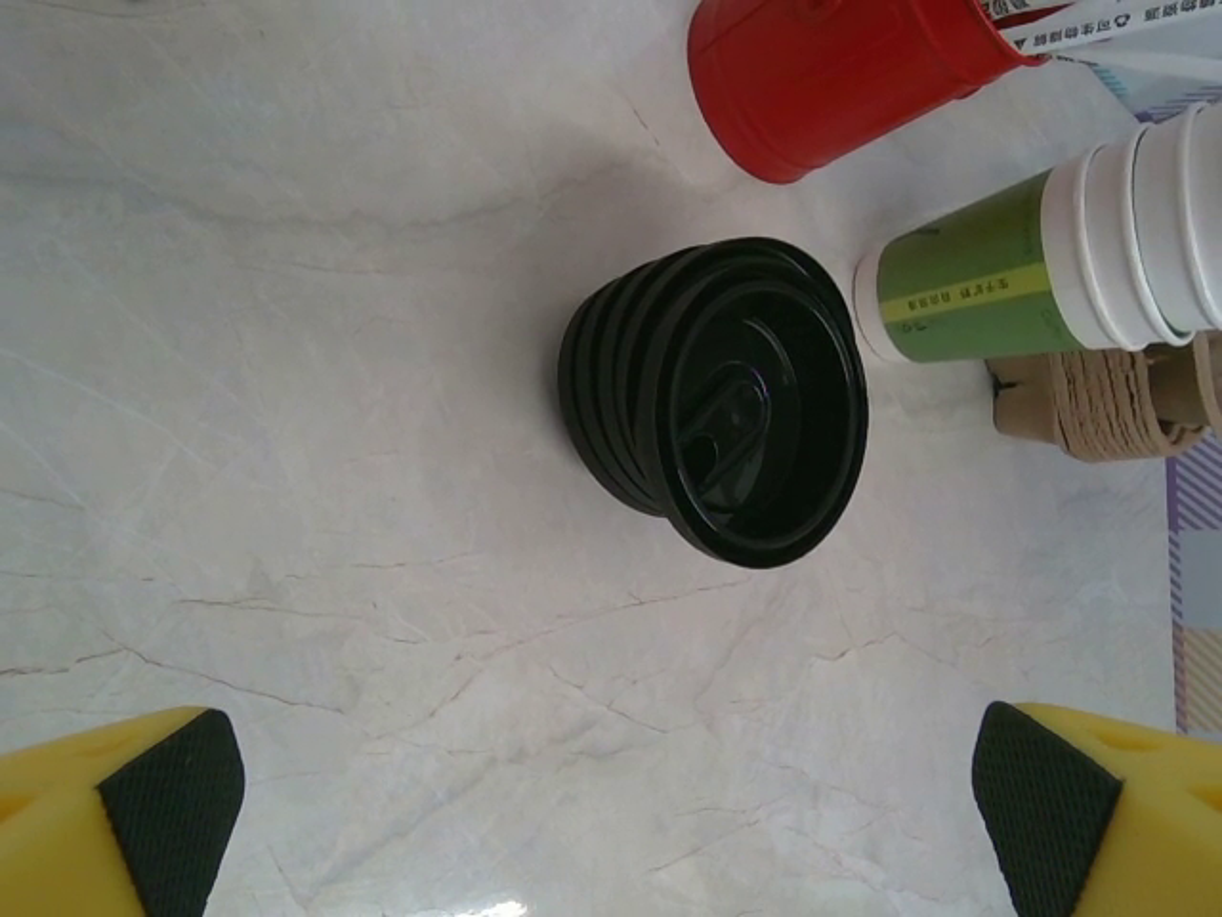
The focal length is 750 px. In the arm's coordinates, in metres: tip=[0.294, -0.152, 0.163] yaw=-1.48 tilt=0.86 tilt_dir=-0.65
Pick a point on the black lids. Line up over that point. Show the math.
Black lids: pixel (736, 402)
Where the gripper would land: (277, 650)
Gap right in the picture ≈ 0.115 m
Gap up in the picture ≈ 0.073 m
Picture right, in the arm's axes = (cos(yaw), sin(yaw)) = (cos(-1.48), sin(-1.48)) = (0.091, -0.996)
Picture up, in the arm's axes = (-sin(yaw), cos(yaw)) = (0.996, 0.091)
Move = gap right × picture right + gap up × picture up = 0.115 × (0.091, -0.996) + 0.073 × (0.996, 0.091) = (0.083, -0.108) m
Target = tip + move = (0.294, -0.152) + (0.083, -0.108) = (0.377, -0.260) m
Distance to move = √(0.083² + (-0.108)²) = 0.136 m
Lined up before the move (within 0.02 m)? 0.136 ≥ 0.02, so no
